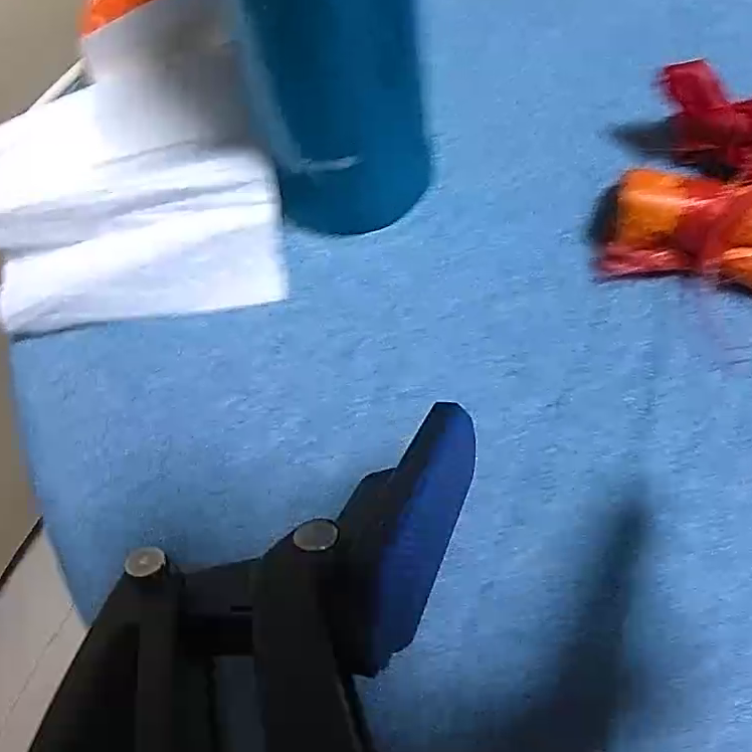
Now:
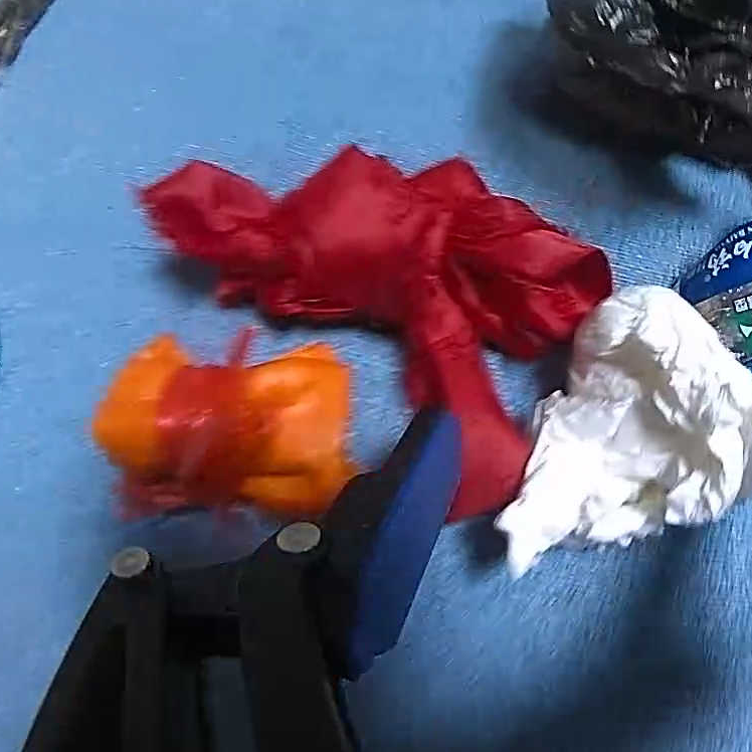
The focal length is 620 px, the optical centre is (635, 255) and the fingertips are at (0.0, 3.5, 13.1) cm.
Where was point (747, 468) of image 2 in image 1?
out of view
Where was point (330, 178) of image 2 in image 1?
out of view
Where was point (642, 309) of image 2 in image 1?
out of view
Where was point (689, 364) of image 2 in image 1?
out of view
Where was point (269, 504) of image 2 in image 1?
[739, 269]
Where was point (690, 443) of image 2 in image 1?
out of view
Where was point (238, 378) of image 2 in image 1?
[734, 189]
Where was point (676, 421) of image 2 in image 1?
out of view
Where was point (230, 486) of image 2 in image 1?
[718, 254]
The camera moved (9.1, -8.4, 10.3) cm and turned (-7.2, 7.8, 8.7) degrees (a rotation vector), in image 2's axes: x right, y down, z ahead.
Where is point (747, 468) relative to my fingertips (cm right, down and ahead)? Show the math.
In image 1: out of view, so can't triangulate
Depth ~ 13.0 cm
Right of the camera ~ 2.5 cm
Down from the camera ~ 4.7 cm
Offset = (right, down, depth) - fingertips = (2.5, 4.7, 13.0) - (0.0, 3.5, 13.1) = (2.5, 1.2, -0.1) cm
Would closing now pinch that exact spot? maybe
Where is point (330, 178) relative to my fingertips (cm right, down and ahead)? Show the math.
In image 1: out of view, so can't triangulate
Depth ~ 13.7 cm
Right of the camera ~ -7.4 cm
Down from the camera ~ -1.9 cm
Offset = (right, down, depth) - fingertips = (-7.4, -1.9, 13.7) - (0.0, 3.5, 13.1) = (-7.4, -5.4, 0.6) cm
Would closing now pinch that exact spot? no
